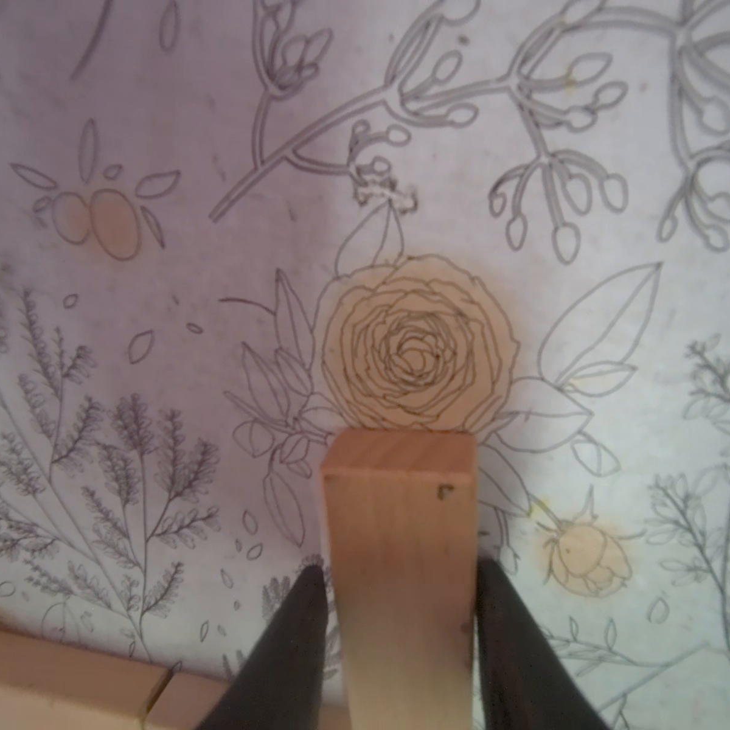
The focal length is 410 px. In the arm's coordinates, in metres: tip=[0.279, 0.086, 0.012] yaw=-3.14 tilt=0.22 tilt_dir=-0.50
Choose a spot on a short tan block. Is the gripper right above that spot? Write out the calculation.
Short tan block: at (399, 536)
Spot straight below the gripper: (401, 591)
Offset right in the image ≈ 0.001 m
Offset up in the image ≈ 0.023 m
Image right, in the arm's axes = (cos(yaw), sin(yaw)) = (cos(-3.14), sin(-3.14)) = (-1.000, -0.002)
Image up, in the arm's axes = (-sin(yaw), cos(yaw)) = (0.002, -1.000)
Move = offset right × image right + offset up × image up = 0.001 × (-1.000, -0.002) + 0.023 × (0.002, -1.000) = (-0.001, -0.023) m
Target = tip + move = (0.279, 0.086) + (-0.001, -0.023) = (0.278, 0.063) m
Distance to move = √((-0.001)² + (-0.023)²) = 0.023 m
Lined up (within 0.02 m)? 0.023 ≥ 0.02, so no
